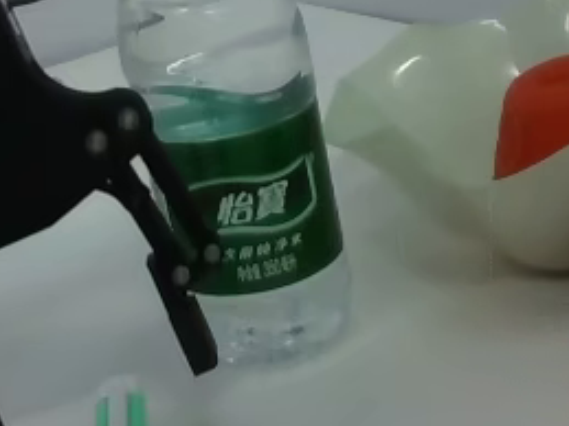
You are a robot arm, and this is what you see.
Quick one: depth of the bottle at x=231, y=135? (Unit: cm) Use a full sentence.
Answer:
From the viewpoint of this photo, the bottle at x=231, y=135 is 40.6 centimetres away.
Is the gap between the camera and the fruit plate at x=447, y=106 smaller than 27 centimetres?
Answer:
no
Is the spot at pixel x=132, y=312 or the spot at pixel x=212, y=137 the nearer one? Use a full sentence.
Answer:
Measured from the camera, the closer of the spot at pixel x=132, y=312 and the spot at pixel x=212, y=137 is the spot at pixel x=212, y=137.
Distance of the spot at pixel x=132, y=312 relative to the fruit plate at x=447, y=106? (Unit: cm) Use a full sentence.
Answer:
The distance separating the fruit plate at x=447, y=106 and the spot at pixel x=132, y=312 is roughly 16.4 centimetres.
The spot at pixel x=34, y=255 or the spot at pixel x=255, y=95: which one is farther away from the camera? Use a full sentence.
Answer:
Given the spot at pixel x=34, y=255 and the spot at pixel x=255, y=95, the farther one from the lens is the spot at pixel x=34, y=255.
What is the depth value of the spot at pixel x=196, y=297? (Unit: cm) Use a full sentence.
Answer:
Judging by eye, the spot at pixel x=196, y=297 is 43.2 centimetres from the camera.
The spot at pixel x=466, y=317 is less than 90 centimetres from camera, true?
Answer:
yes
Find the distance between the spot at pixel x=159, y=236 and the camera. (Unit: cm) Tell me briefly.
Answer:
The spot at pixel x=159, y=236 sits 37.5 centimetres from the camera.
